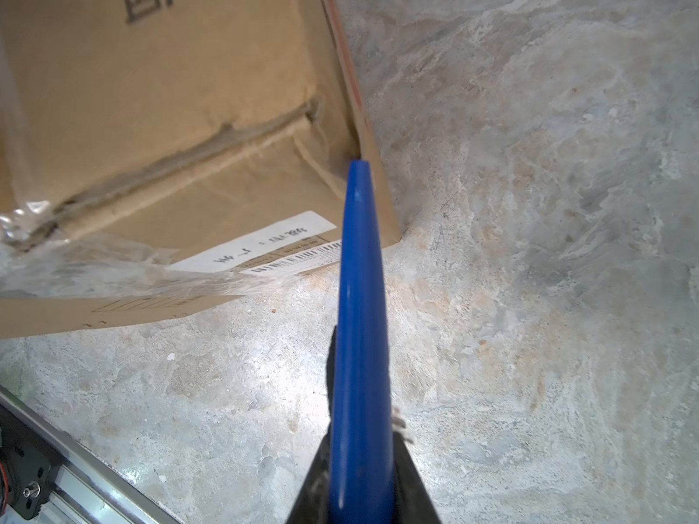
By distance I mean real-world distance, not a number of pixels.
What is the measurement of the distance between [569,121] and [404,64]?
134 millimetres

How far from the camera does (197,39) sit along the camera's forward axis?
0.07 metres

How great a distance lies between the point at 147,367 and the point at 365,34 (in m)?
0.35

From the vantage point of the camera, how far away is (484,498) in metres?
0.21

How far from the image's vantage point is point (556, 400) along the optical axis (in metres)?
0.21

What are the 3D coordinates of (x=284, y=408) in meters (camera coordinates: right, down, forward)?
(-0.058, 0.122, 0.255)

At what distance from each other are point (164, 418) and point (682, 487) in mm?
417

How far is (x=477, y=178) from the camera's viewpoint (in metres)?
0.23

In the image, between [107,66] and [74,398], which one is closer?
[107,66]

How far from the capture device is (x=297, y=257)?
0.17 metres

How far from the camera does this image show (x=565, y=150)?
0.22 meters

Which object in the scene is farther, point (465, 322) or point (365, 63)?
point (365, 63)

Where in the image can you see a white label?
(264,245)

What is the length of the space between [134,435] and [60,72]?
33.0 centimetres

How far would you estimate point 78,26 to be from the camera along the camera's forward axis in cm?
7.9

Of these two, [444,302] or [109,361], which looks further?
[109,361]

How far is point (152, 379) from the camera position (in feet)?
0.95

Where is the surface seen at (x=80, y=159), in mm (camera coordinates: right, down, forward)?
(-66, -23, 75)
